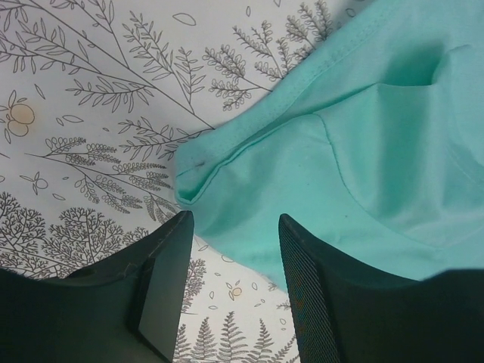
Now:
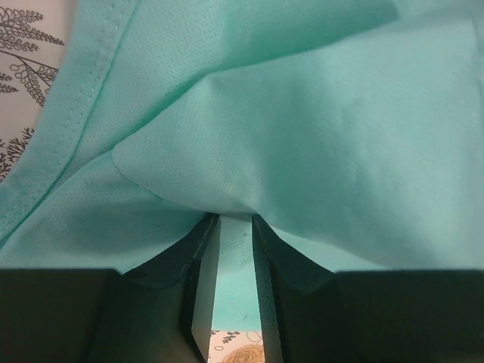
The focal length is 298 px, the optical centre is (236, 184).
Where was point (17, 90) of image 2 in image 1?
[142, 207]
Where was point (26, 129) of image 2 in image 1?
[138, 227]
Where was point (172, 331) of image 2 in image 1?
on the gripper
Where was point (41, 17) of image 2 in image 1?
[167, 177]
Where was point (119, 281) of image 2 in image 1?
on the gripper
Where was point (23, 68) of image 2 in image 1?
[149, 198]
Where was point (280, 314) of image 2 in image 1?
on the gripper
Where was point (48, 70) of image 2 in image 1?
[160, 200]
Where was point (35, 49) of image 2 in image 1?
[159, 190]
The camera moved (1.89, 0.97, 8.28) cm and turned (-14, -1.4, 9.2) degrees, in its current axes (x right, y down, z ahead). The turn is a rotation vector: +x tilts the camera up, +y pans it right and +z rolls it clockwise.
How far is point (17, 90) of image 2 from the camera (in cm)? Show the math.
Match in image 1: (142, 207)
Lens distortion: small
Without the rotation = (142, 207) rotated by (14, 1.4, -9.2) degrees = (149, 148)
Disparity in x = 149 − 17 = 132 px
Pixels from centre = 149 − 236 = -87 px
Depth = (focal length × move right − pixels from centre × move ahead) ÷ disparity = (298 × 1.89 − (-87) × 8.28) ÷ 132 = (563.22 − (-720.36)) ÷ 132 = 1283.58 ÷ 132 = 9.7 cm
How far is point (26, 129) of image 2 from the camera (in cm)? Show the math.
Match in image 1: (138, 227)
Lens distortion: small
Without the rotation = (138, 227) rotated by (14, 1.4, -9.2) degrees = (149, 168)
Disparity in x = 149 − 26 = 123 px
Pixels from centre = 149 − 236 = -87 px
Depth = (focal length × move right − pixels from centre × move ahead) ÷ disparity = (298 × 1.89 − (-87) × 8.28) ÷ 123 = (563.22 − (-720.36)) ÷ 123 = 1283.58 ÷ 123 = 10.4 cm
